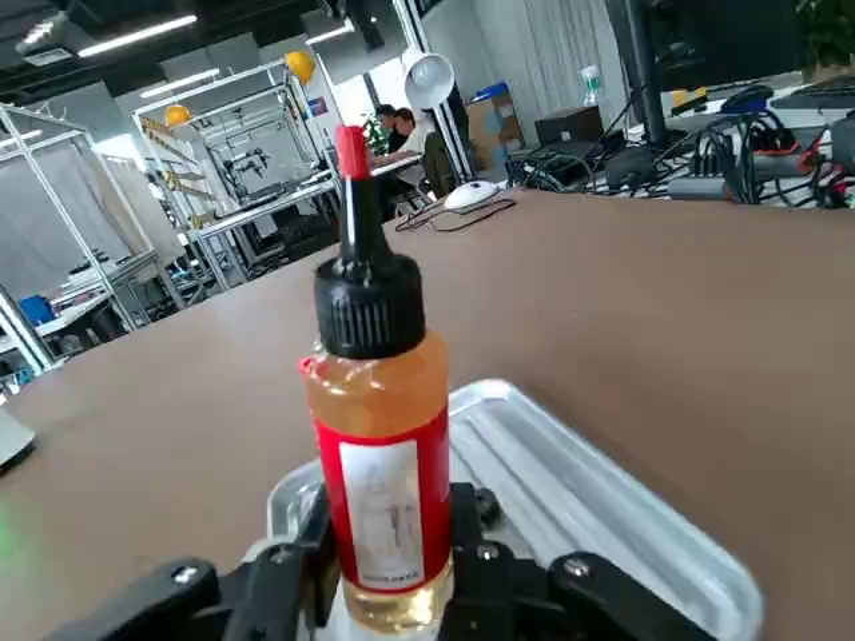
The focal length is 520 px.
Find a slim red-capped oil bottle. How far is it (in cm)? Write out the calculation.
Pixel: (378, 374)
Edges: (306, 381), (447, 378)
Size in the image = sqrt((447 - 306)^2 + (381 - 378)^2) = 141 px
True size: about 3.0 cm
Distance = focal length * true size / size in the image = 520 * 3.0 / 141 = 11.1 cm
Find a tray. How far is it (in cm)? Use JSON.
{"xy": [565, 497], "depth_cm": 28.4}
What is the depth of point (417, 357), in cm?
10.6
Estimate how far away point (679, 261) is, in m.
0.527
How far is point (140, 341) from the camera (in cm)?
112.3
